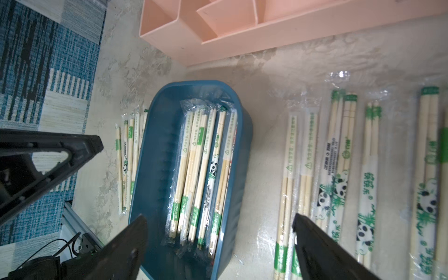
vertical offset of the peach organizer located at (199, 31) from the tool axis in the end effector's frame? up 11.4 cm
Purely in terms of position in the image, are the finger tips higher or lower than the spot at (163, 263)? higher
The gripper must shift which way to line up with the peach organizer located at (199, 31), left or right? left
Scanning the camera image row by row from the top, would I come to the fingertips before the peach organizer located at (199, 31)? no
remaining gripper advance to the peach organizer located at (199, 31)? 19.2 cm
